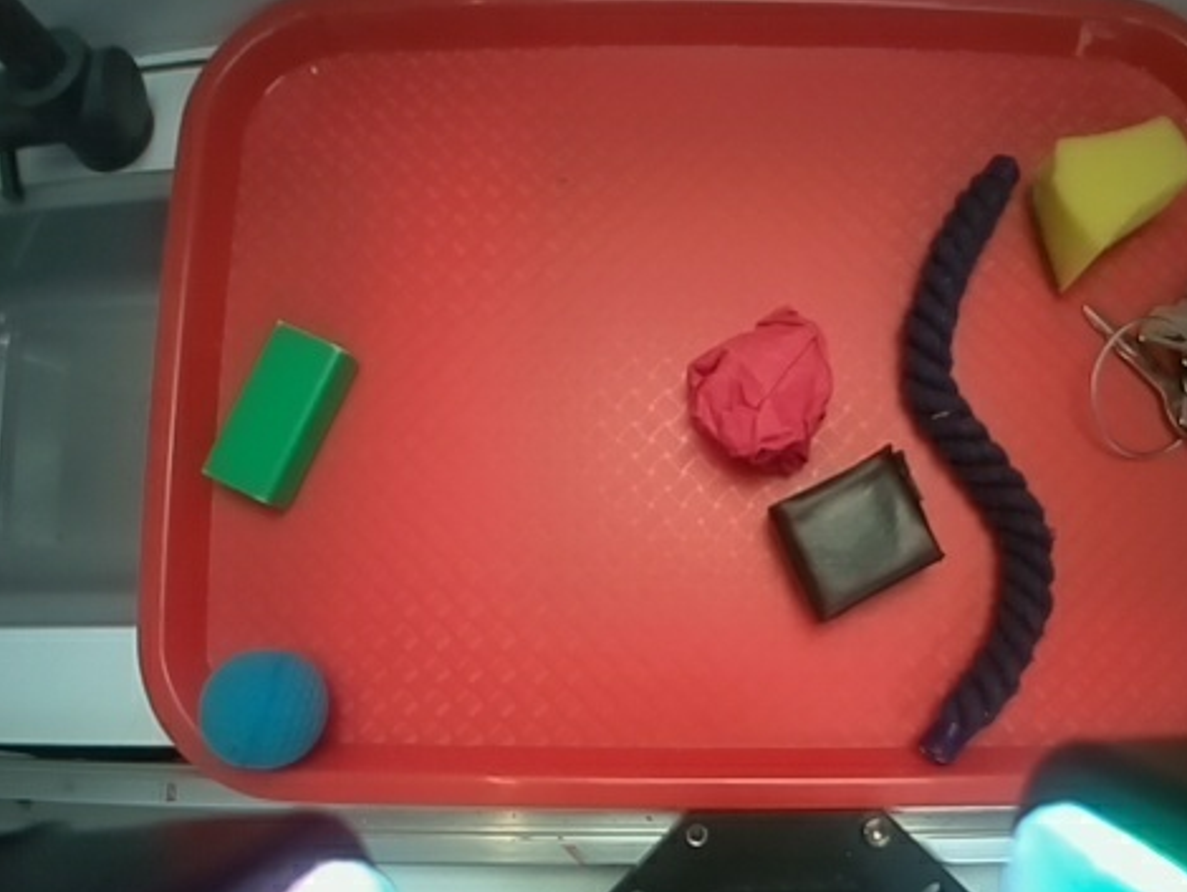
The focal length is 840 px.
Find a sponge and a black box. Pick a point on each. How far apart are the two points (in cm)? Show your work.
Sponge: pixel (1112, 198), depth ≈ 28.2 cm
Black box: pixel (857, 534), depth ≈ 27.8 cm
Gap across the image ≈ 14.9 cm
Depth gap = 28.2 − 27.8 = 0.4 cm
Distance = √(gap across the image² + depth gap²) = √(14.9² + 0.4²) = 14.9 cm
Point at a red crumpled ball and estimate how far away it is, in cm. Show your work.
Pixel: (766, 390)
Opposite edges: (702, 439), (829, 365)
Span in the image = √((829 − 702)² + (439 − 365)²) = 147 px
Real span ≈ 4.9 cm
Distance from the camera = focal length × real span / span in the image = 840 × 4.9 / 147 = 28.0 cm
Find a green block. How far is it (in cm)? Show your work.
Pixel: (279, 410)
Opposite edges: (242, 494), (320, 338)
Span in the image = √((320 − 242)² + (494 − 338)²) = 174 px
Real span ≈ 6.1 cm
Distance from the camera = focal length × real span / span in the image = 840 × 6.1 / 174 = 29.4 cm
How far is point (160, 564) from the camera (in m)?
0.277
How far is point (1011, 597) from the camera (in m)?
0.288
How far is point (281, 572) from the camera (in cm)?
29.2
